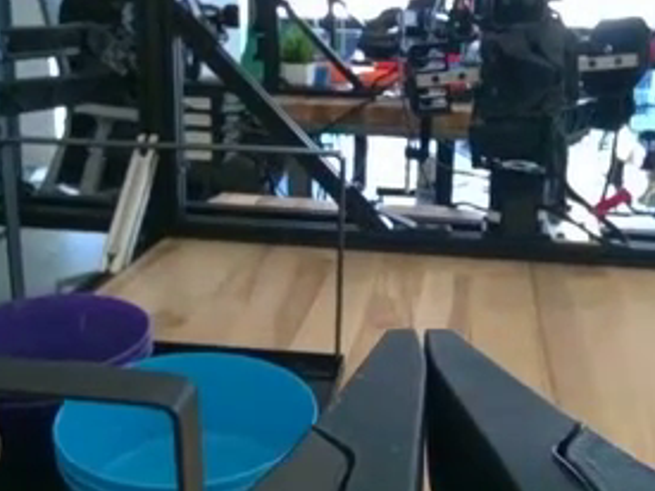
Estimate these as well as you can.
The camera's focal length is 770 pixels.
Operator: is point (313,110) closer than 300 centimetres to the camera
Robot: Yes.
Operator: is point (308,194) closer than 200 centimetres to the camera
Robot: Yes.
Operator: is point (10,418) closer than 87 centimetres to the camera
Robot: Yes.
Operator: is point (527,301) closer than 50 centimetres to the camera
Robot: No.
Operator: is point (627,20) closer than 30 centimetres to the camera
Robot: No.
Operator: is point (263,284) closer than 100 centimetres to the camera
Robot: Yes.
